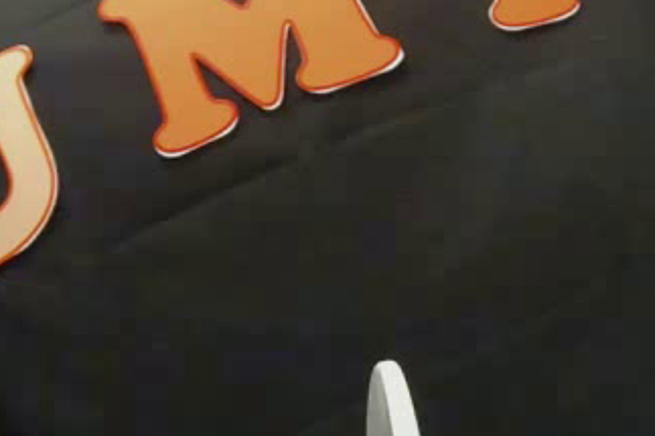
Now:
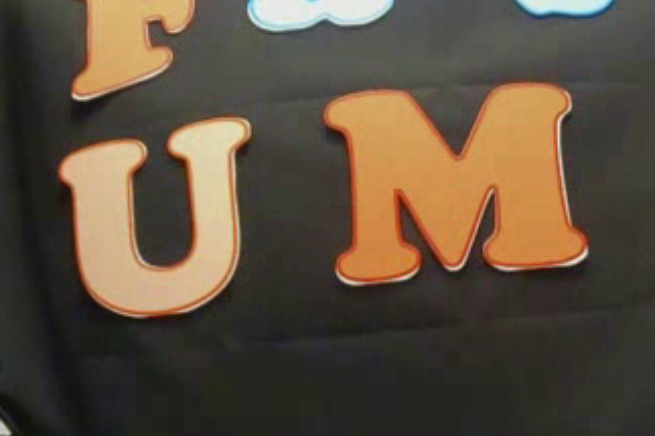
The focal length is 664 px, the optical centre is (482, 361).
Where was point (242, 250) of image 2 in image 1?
[57, 166]
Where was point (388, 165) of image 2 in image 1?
[176, 35]
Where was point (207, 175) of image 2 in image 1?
[2, 110]
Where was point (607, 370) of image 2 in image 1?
[461, 169]
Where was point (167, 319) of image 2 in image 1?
[9, 264]
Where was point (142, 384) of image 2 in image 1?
[13, 341]
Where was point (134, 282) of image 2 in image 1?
out of view
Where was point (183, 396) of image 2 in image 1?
[59, 333]
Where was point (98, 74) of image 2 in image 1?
out of view
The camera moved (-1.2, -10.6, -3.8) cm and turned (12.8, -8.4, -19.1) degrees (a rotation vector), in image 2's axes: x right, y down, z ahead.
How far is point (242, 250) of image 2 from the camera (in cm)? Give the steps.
Match in image 1: (57, 166)
Lens distortion: too large to triangulate
Depth ≈ 101.9 cm
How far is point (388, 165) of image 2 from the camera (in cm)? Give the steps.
Match in image 1: (176, 35)
Lens distortion: too large to triangulate
Depth ≈ 101.8 cm
